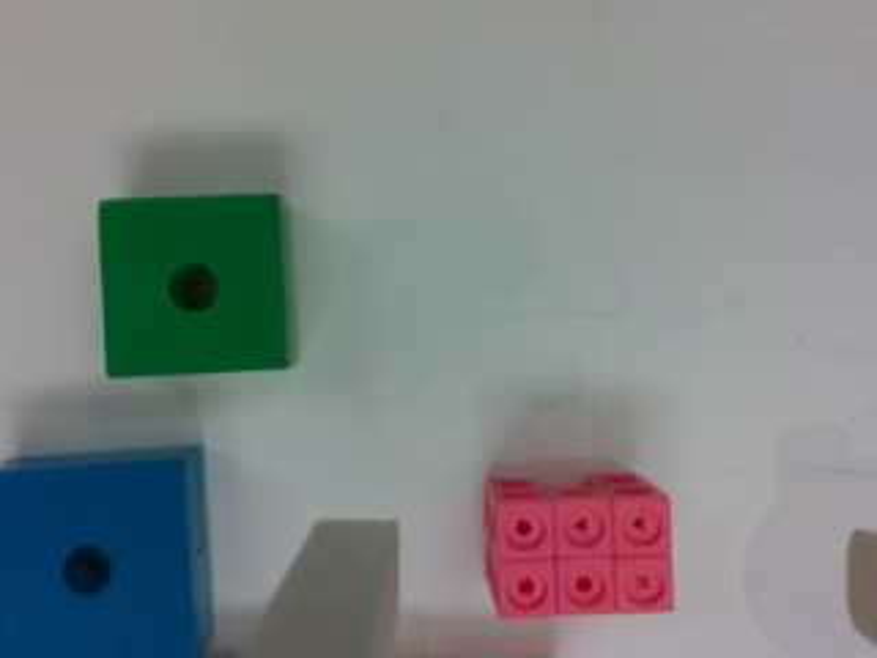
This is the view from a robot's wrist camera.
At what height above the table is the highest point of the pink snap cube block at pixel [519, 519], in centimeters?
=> Roughly 3.8 cm
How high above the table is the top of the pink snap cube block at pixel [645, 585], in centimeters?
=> Roughly 3.9 cm
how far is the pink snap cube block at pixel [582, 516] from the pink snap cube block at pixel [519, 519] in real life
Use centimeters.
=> Roughly 2.1 cm
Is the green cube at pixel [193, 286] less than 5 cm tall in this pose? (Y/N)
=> Y
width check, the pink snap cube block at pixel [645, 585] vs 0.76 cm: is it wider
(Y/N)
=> Y
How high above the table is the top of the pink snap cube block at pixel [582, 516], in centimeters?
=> Roughly 3.8 cm
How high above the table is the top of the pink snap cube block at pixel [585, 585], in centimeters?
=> Roughly 3.9 cm
